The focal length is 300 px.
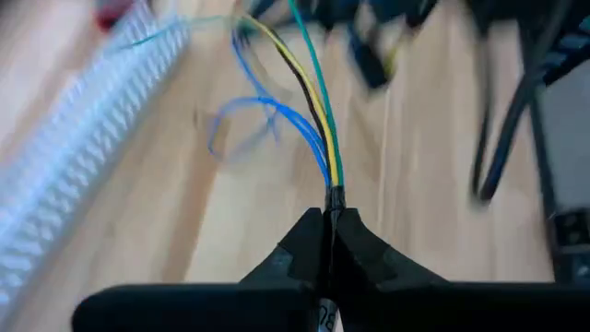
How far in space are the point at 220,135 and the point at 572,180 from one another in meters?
0.447

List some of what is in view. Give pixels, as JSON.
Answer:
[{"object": "cables", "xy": [309, 101]}]

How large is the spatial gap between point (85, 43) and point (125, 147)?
16.6cm

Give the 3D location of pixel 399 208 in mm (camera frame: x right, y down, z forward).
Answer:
(118, 47, 346)

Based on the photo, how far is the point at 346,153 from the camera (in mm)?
364

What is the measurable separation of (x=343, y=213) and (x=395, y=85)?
1.173 ft

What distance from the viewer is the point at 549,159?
1.277ft

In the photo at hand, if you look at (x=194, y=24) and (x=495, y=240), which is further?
(x=194, y=24)

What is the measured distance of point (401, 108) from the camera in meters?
0.396

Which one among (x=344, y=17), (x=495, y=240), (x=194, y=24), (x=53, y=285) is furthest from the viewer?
(x=194, y=24)

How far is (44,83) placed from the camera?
1.178ft

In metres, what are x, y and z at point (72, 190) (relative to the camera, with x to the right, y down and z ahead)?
(-0.218, 0.021, 0.285)

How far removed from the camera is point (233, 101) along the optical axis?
14.73 inches

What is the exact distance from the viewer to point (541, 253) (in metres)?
0.343

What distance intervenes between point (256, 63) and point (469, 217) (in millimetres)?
329

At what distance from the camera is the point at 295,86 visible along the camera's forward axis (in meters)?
0.392

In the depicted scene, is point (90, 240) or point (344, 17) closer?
point (344, 17)

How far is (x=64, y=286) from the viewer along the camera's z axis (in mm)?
285
